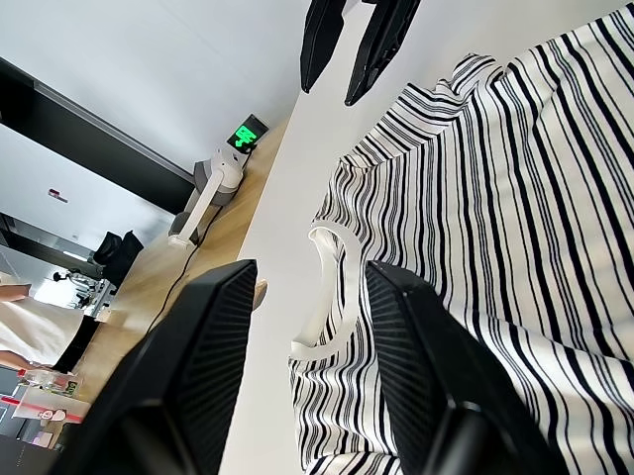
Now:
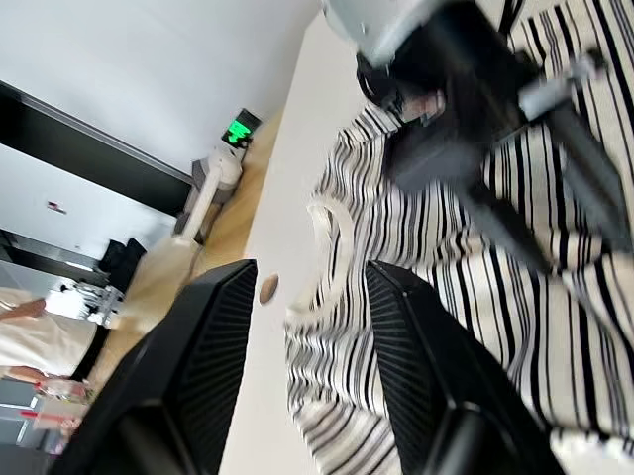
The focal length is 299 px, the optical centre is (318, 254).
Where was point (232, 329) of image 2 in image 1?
on the gripper
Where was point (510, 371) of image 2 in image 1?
hidden
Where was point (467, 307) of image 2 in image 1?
hidden
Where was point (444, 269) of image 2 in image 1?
hidden
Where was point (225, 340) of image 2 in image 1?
on the gripper
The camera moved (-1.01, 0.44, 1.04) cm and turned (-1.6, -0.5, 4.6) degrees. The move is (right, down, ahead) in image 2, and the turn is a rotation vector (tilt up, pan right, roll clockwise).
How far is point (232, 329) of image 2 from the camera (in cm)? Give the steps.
Same point in image 1: it moves with the camera, so can't triangulate
Depth ≈ 7.8 cm
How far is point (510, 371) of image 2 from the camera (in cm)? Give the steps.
Same point in image 1: hidden, so can't triangulate
Depth ≈ 15.0 cm
